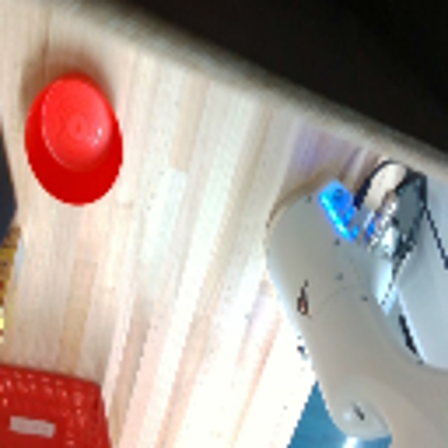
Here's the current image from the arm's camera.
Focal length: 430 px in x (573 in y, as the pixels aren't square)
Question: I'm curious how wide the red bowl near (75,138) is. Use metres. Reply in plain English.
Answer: The red bowl near (75,138) measures 0.117 m across.

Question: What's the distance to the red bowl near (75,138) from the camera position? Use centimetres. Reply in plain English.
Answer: Looking through the camera, the red bowl near (75,138) is about 58.6 cm away.

